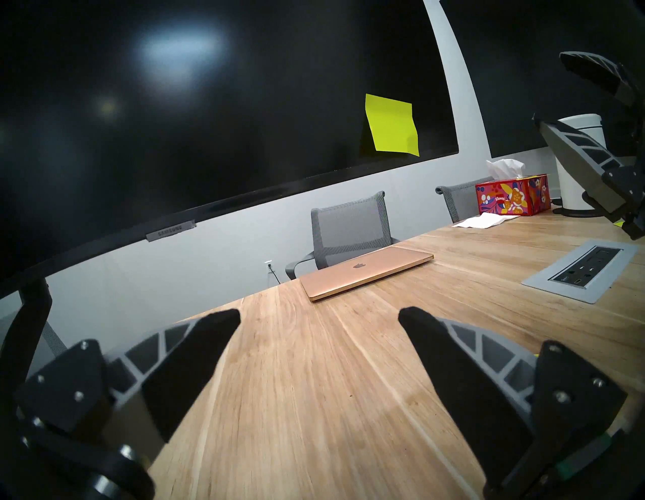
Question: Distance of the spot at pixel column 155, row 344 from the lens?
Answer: 6.9 centimeters

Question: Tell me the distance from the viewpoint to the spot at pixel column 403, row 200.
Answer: 256.6 centimeters

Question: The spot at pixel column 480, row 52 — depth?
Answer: 98.3 centimeters

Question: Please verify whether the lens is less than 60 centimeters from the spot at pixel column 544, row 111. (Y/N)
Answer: N

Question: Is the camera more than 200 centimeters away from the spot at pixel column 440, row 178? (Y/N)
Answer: Y

